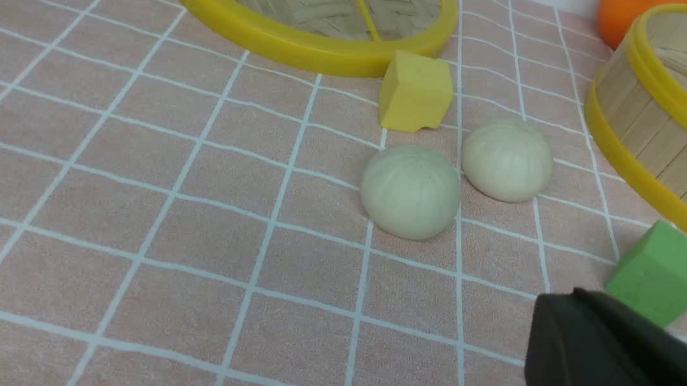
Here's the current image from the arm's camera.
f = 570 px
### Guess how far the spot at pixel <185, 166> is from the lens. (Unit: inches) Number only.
12

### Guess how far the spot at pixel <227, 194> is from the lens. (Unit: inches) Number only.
11

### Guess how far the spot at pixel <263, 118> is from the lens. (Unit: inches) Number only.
13

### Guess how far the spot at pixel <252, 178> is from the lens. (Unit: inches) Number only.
12

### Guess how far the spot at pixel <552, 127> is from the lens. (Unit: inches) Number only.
16

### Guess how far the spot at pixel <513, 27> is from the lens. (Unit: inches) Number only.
19

